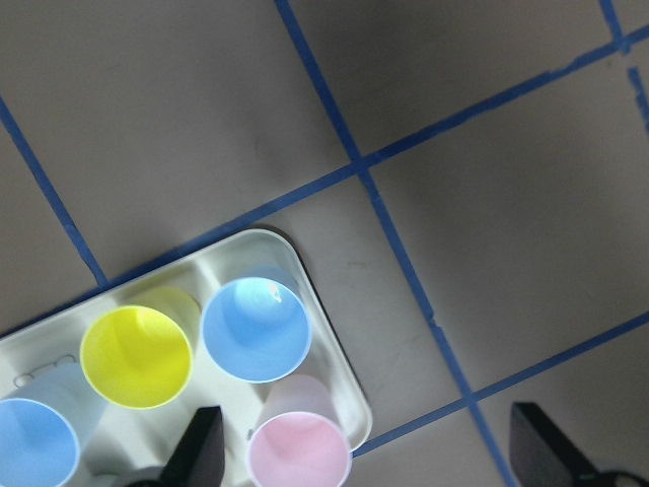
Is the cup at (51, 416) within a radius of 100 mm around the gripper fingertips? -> No
